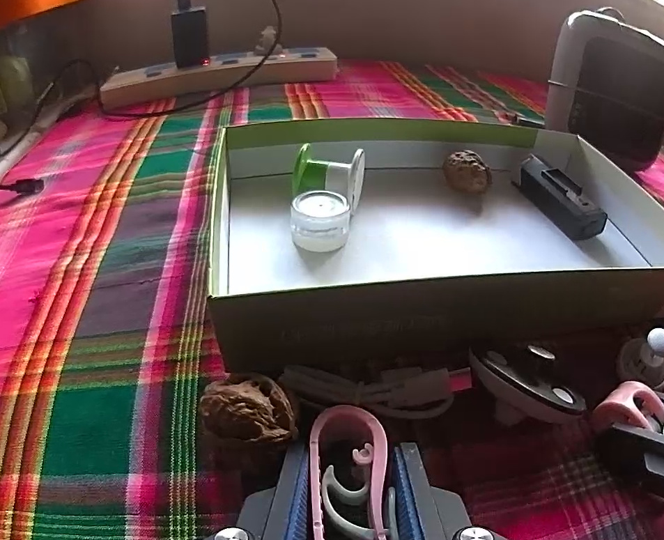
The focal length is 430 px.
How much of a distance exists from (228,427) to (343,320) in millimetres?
51

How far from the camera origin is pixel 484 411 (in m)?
0.14

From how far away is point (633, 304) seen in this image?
0.16 meters

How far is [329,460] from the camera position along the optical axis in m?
0.12

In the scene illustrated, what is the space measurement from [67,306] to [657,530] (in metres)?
0.26

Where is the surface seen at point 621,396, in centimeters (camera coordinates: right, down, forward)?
(10.0, 4.0, 11.9)

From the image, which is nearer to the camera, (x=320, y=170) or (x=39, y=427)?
(x=39, y=427)

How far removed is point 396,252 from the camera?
200 mm

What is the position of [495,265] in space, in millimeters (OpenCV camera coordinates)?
(78, -4, 197)

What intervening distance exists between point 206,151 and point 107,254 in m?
0.12

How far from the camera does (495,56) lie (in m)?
0.56

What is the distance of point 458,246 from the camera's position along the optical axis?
207mm

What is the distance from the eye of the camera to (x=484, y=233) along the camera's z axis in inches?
8.52

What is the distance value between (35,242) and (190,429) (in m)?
0.17

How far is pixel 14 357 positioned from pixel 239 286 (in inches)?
4.30

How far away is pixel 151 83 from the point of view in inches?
15.57

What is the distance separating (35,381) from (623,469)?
226 millimetres

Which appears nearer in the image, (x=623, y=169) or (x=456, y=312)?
(x=456, y=312)

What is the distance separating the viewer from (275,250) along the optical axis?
0.650 feet

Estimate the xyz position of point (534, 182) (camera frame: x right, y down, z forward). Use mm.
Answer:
(122, -58, 241)

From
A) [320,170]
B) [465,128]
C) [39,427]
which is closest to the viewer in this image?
[39,427]

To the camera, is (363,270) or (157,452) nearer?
(157,452)

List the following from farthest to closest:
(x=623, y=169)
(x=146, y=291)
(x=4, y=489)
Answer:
(x=623, y=169) > (x=146, y=291) > (x=4, y=489)
